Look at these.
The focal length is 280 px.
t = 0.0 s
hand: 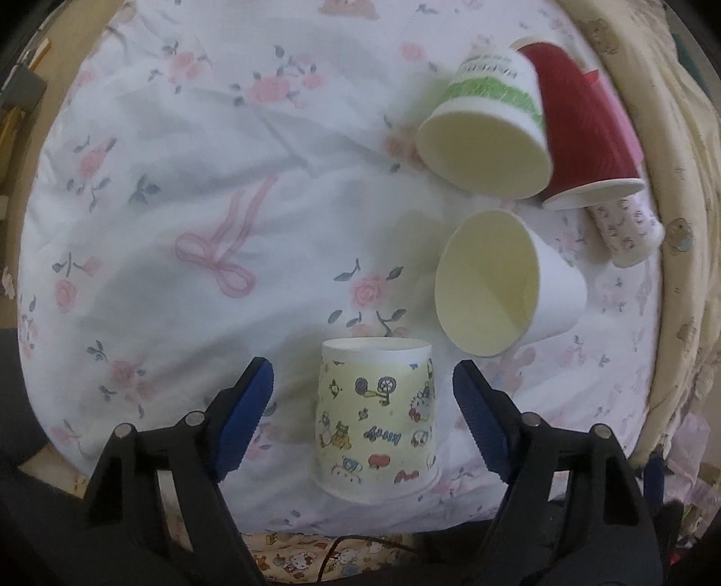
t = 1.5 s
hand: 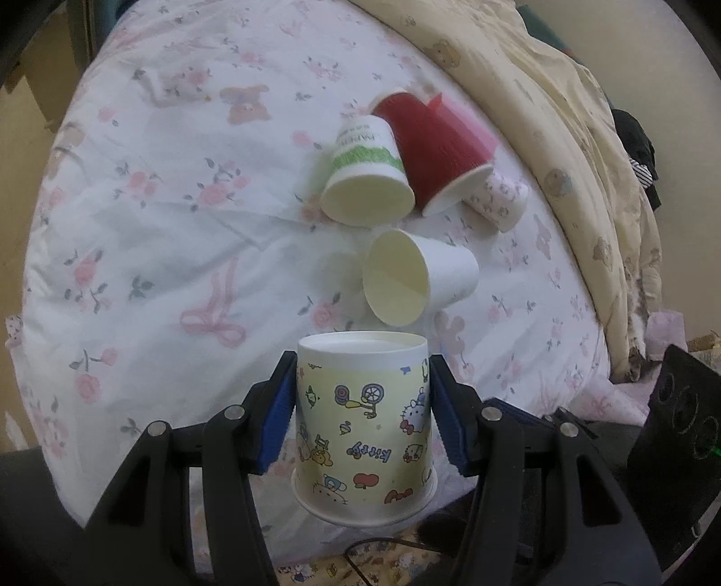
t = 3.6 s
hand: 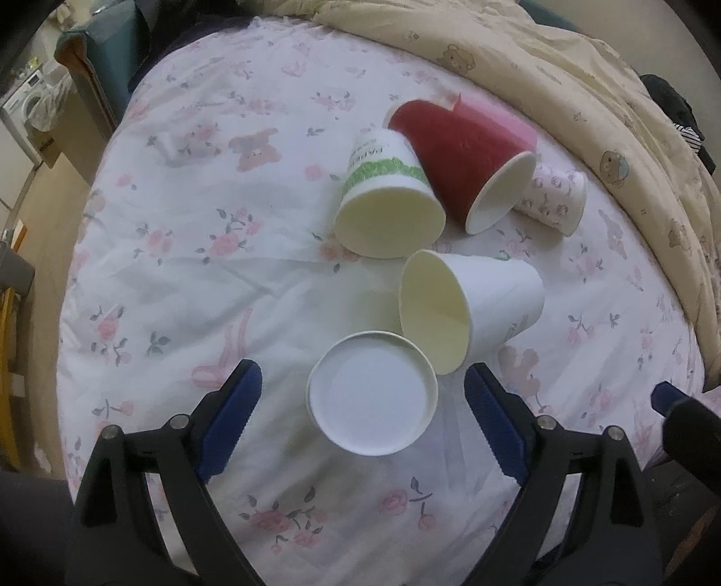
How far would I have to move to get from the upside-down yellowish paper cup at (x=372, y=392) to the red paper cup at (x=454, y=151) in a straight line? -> Close to 17.5 centimeters.
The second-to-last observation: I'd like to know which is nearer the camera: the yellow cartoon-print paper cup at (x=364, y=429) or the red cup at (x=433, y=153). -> The closer one is the yellow cartoon-print paper cup.
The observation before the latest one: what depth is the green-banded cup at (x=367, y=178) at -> Somewhere near 18.2 centimeters.
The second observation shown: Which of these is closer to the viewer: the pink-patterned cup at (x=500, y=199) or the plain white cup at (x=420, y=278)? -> The plain white cup is nearer the lens.
